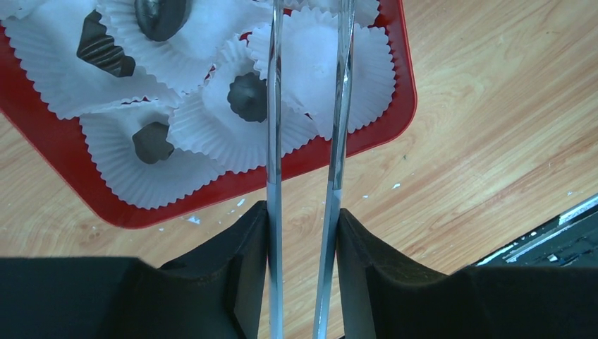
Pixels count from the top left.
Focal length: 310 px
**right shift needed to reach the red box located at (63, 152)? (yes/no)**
No.

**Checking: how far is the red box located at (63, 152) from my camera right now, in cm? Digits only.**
15.8

